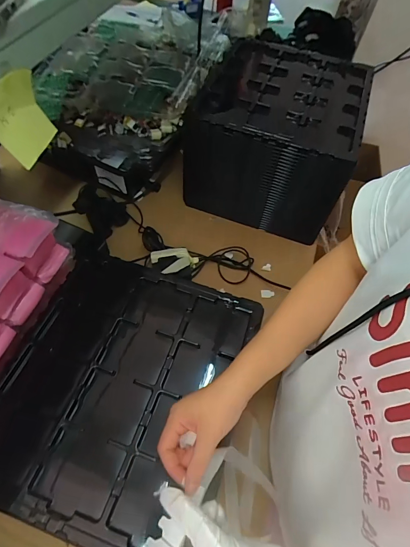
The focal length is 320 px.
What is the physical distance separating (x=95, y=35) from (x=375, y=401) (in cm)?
95.7

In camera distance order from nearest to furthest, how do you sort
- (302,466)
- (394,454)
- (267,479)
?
(394,454), (302,466), (267,479)

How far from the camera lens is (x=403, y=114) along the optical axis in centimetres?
120.8

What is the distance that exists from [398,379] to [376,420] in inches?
1.73

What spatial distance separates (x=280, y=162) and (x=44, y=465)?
0.62 m

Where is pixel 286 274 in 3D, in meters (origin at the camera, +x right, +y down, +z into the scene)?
(0.179, 0.003, 0.702)

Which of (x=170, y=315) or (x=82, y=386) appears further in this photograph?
(x=170, y=315)

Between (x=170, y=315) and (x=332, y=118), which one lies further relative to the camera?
(x=332, y=118)

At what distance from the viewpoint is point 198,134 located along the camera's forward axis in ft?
1.98

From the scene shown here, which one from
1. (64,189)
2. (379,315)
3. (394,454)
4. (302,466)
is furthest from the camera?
(64,189)

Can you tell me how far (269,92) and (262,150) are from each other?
0.532ft

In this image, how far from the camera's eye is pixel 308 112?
63.0 cm

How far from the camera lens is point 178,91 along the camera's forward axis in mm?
669

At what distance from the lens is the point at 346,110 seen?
2.137 ft

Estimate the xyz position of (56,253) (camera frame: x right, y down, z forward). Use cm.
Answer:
(-26.5, -3.6, 56.6)

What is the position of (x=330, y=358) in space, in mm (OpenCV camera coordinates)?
(127, 86, 325)

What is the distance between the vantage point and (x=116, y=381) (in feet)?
1.52

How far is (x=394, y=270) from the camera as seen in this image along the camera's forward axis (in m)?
0.28

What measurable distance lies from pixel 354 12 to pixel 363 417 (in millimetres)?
1505

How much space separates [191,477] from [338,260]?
300mm

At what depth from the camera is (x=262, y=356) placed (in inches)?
15.47

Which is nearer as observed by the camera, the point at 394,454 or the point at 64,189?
the point at 394,454

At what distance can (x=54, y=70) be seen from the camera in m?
0.71
